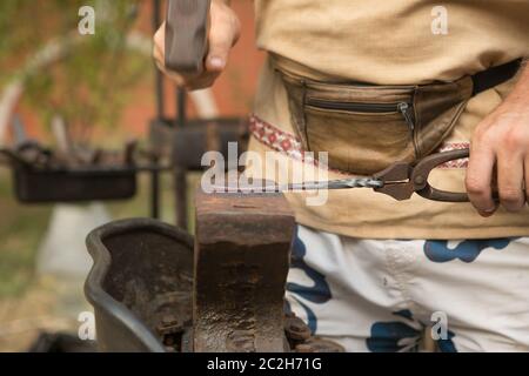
Measured in 3D, the distance from the metal tool tray located at 72,183 to the zipper on pouch located at 372,111 is 1.97 m.
Measured in 3D, the distance from pixel 313,89 to pixel 422,87 is 0.15 m.
Measured in 3D, the distance from pixel 462,248 to pixel 456,300 is 0.07 m.
